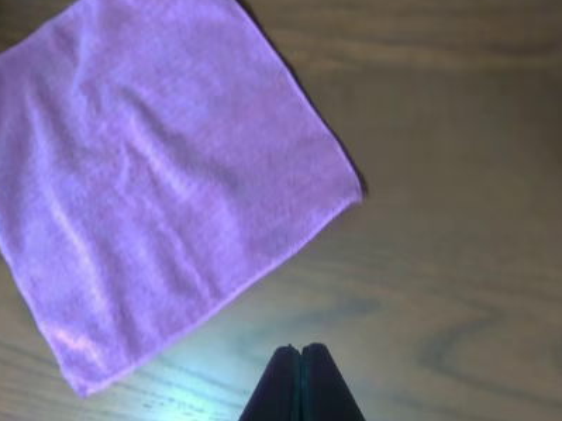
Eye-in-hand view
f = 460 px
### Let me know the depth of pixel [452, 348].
31.7 cm

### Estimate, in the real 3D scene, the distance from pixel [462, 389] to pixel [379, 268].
10.1 cm

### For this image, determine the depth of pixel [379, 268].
33.5 cm

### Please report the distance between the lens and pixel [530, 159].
32.3 cm

